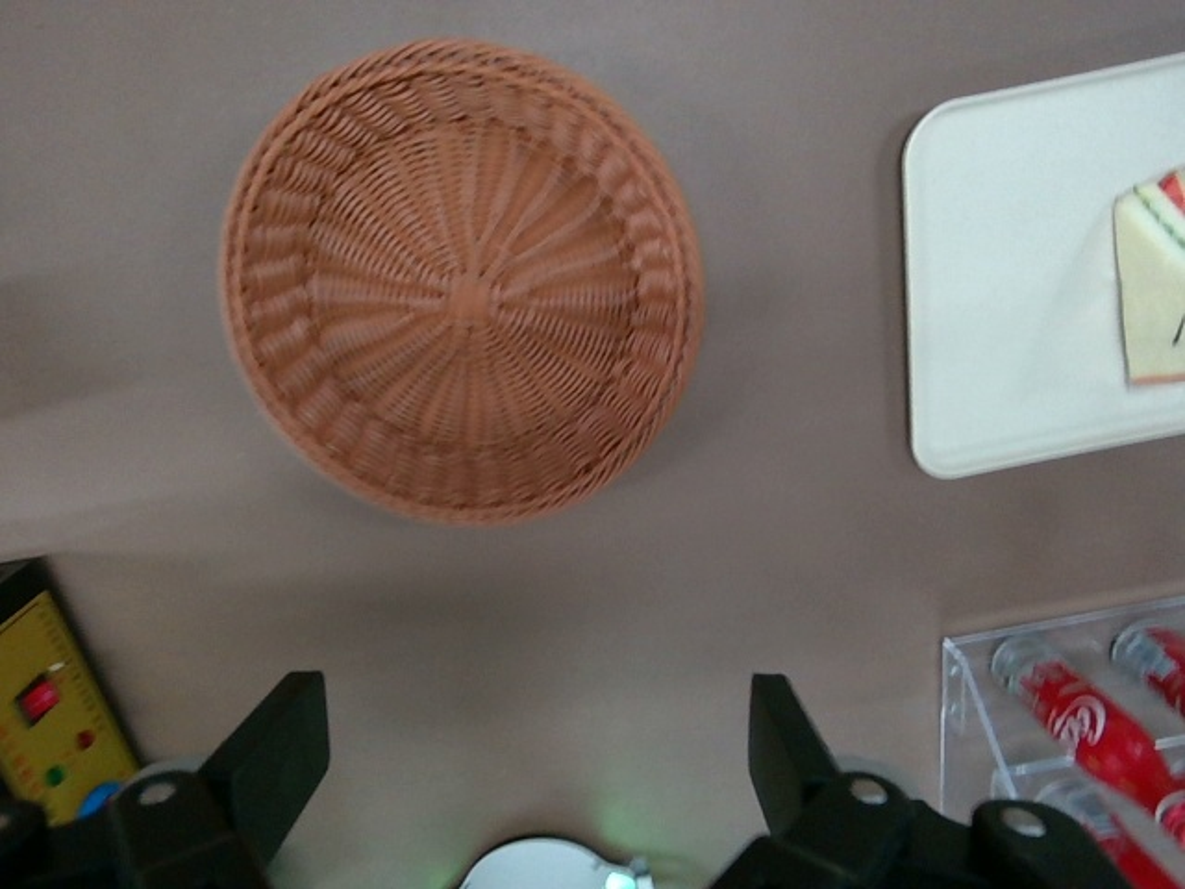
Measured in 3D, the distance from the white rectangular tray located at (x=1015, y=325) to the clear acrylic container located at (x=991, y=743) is 329 mm.
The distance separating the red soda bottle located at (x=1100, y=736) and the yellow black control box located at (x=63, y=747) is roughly 755 mm.
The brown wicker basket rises 60 mm from the tabletop.
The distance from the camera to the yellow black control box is 533 mm.
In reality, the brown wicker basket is 287 mm wide.
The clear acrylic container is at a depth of 570 mm.
